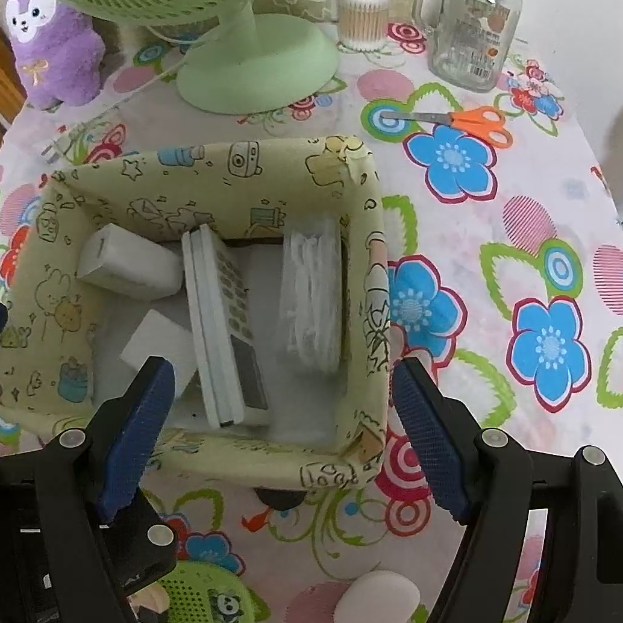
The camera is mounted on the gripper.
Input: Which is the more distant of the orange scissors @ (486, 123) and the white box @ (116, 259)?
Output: The orange scissors
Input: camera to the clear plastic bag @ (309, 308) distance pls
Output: Roughly 20 cm
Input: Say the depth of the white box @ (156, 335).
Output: Roughly 21 cm
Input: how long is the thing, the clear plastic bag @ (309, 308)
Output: Roughly 9 cm
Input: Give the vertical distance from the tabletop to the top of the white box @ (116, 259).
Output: Roughly 8 cm
